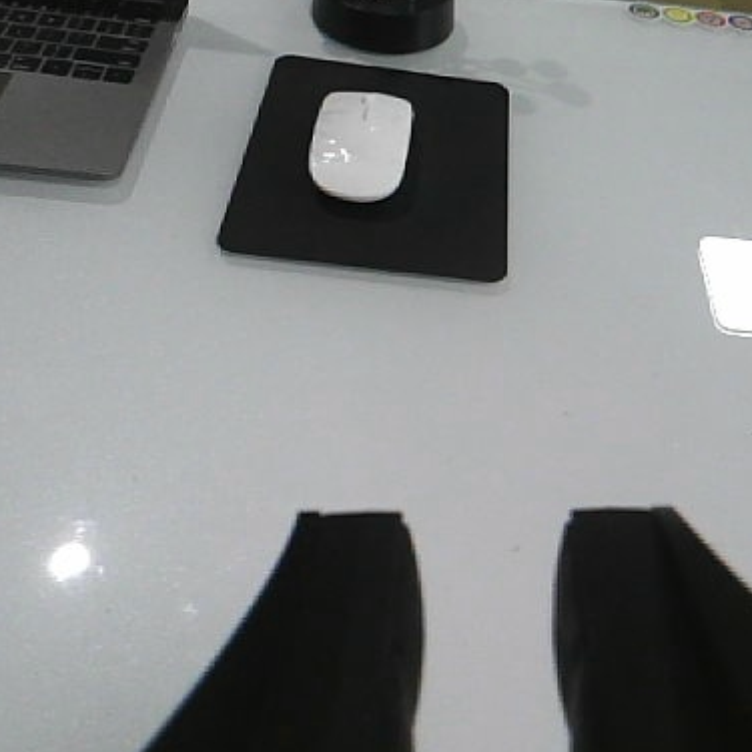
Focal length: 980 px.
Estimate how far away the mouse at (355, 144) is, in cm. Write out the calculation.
Actual span ≈ 5.7 cm
Endpoints: (314, 136), (406, 155)
Span in the image = √((406 - 314)² + (155 - 136)²) = 94 px
Depth = focal length × actual span / span in the image = 980 × 5.7 / 94 = 59.4 cm
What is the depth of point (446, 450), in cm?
47.1
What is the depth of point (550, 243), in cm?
58.8
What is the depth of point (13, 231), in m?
0.54
